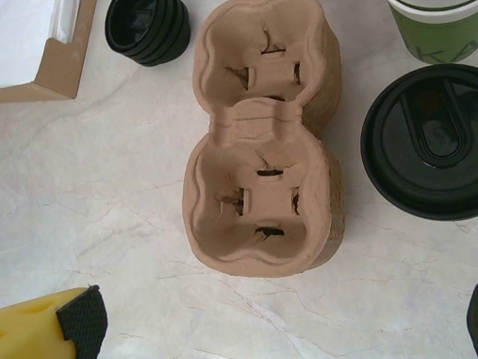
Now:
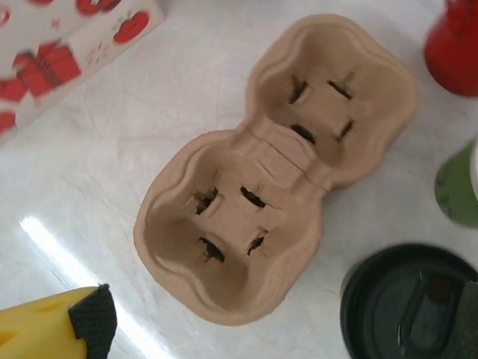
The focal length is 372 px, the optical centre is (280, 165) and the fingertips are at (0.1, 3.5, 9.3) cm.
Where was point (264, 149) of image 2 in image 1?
[236, 126]
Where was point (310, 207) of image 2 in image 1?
[298, 135]
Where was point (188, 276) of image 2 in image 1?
[250, 253]
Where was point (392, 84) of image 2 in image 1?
[294, 10]
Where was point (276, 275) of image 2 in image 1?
[311, 203]
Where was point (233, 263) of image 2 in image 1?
[292, 230]
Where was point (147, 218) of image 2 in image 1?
[195, 236]
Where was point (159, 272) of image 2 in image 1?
[228, 266]
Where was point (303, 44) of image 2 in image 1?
[213, 42]
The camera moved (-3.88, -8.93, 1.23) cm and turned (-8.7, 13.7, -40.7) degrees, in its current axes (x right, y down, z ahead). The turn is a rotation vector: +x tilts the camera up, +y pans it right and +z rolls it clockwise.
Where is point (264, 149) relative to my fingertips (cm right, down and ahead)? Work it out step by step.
Same point in image 1: (236, 126)
Lens distortion: small
Corrected for the turn = (236, 126) rotated by (8.7, -13.7, 40.7) degrees = (207, 16)
Parallax in y = 16 - 149 = -133 px
Pixels from centre = 16 - 165 = -149 px
Depth = (focal length * move down - pixels from centre * move ahead) / parallax = (372 * (-8.93) - (-149) * 1.23) / (-133) = (-3321.96 - (-183.27)) / (-133) = -3138.69 / (-133) = 23.6 cm
Right of the camera = (x - centre x) * depth / focal length = (264 - 280) * 23.6 / 372 = -1.0 cm
Down from the camera = (y - centre y) * depth / focal length = (149 - 165) * 23.6 / 372 = -1.0 cm
Offset = (right, down, depth) - fingertips = (-1.0, -1.0, 23.6) - (0.1, 3.5, 9.3) = (-1.1, -4.5, 14.3) cm
Is that point where the fingertips would close? no
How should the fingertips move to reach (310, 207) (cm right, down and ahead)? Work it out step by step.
Same point in image 1: (298, 135)
Lens distortion: small
Corrected for the turn = (298, 135) rotated by (8.7, -13.7, 40.7) degrees = (251, 70)
Parallax in y = 70 - 207 = -137 px
Pixels from centre = 70 - 165 = -95 px
Depth = (focal length * move down - pixels from centre * move ahead) / parallax = (372 * (-8.93) - (-95) * 1.23) / (-137) = (-3321.96 - (-116.85)) / (-137) = -3205.11 / (-137) = 23.4 cm
Right of the camera = (x - centre x) * depth / focal length = (310 - 280) * 23.4 / 372 = 1.9 cm
Down from the camera = (y - centre y) * depth / focal length = (207 - 165) * 23.4 / 372 = 2.6 cm
Offset = (right, down, depth) - fingertips = (1.9, 2.6, 23.4) - (0.1, 3.5, 9.3) = (1.8, -0.9, 14.1) cm
Is that point where the fingertips would close? no
